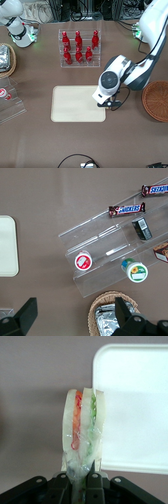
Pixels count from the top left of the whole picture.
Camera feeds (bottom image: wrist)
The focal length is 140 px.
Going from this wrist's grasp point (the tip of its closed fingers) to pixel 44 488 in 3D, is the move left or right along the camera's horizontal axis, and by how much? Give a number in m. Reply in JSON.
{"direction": "left", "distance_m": 0.031}

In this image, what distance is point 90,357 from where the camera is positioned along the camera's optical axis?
0.258m

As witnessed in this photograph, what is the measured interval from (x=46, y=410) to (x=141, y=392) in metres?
0.205

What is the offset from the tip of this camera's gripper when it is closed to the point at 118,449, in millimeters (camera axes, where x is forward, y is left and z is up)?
(143, -79, -13)

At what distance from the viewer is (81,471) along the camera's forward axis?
0.388 ft

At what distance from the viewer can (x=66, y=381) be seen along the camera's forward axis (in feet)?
0.919

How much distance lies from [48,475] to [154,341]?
1.256 feet

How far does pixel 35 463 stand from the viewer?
35.9 centimetres

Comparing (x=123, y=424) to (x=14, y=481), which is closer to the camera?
(x=123, y=424)

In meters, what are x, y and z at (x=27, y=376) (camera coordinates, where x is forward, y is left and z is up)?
(0.291, 0.118, 0.090)

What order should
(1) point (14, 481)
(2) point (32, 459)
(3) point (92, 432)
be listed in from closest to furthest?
(3) point (92, 432), (2) point (32, 459), (1) point (14, 481)

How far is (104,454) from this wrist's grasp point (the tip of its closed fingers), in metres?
0.162

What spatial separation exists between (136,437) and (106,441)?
67mm

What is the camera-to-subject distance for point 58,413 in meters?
0.305

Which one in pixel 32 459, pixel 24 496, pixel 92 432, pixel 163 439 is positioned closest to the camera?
pixel 24 496

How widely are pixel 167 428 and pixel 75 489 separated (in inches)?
9.66

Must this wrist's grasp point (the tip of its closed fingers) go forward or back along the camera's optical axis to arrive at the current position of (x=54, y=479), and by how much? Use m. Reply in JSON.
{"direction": "back", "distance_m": 0.048}

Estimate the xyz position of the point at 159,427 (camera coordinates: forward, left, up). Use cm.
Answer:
(27.5, -15.9, -1.6)

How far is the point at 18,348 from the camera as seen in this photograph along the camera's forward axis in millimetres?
277

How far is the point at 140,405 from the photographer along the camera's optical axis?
10.55 inches

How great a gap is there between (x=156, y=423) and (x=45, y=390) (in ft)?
0.799

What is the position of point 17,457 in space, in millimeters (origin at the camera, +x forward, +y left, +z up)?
(361, 172, -98)

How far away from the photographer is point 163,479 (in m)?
0.311

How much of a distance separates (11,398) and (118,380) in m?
0.235

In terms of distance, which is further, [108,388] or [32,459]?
[32,459]

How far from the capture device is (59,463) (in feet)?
1.135

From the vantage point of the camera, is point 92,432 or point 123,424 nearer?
point 92,432
